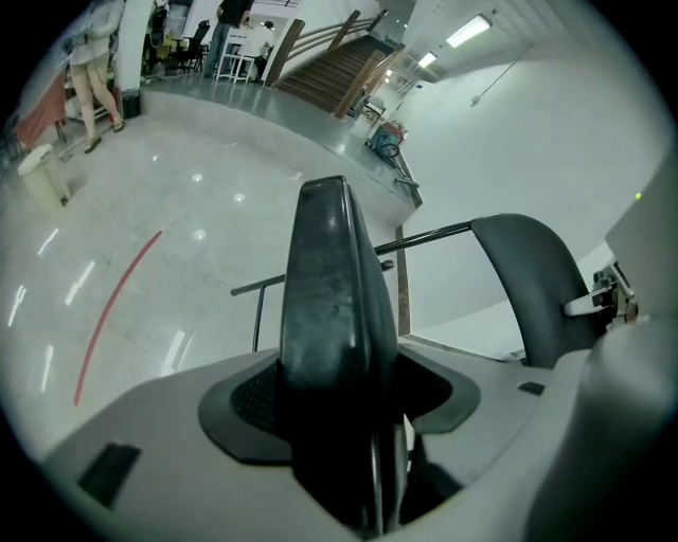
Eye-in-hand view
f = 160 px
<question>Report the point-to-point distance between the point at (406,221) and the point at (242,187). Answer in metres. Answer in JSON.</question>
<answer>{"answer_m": 1.417}</answer>
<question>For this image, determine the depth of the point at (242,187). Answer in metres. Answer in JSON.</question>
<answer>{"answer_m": 0.893}</answer>
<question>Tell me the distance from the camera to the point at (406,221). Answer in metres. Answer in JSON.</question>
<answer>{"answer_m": 1.471}</answer>
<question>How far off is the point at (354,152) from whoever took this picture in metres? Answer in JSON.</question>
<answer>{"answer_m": 1.382}</answer>
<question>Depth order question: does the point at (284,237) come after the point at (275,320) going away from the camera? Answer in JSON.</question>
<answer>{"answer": true}</answer>
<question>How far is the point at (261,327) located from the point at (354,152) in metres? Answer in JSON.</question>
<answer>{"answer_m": 1.671}</answer>
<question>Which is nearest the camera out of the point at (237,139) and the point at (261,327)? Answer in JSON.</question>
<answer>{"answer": "point at (261,327)"}</answer>
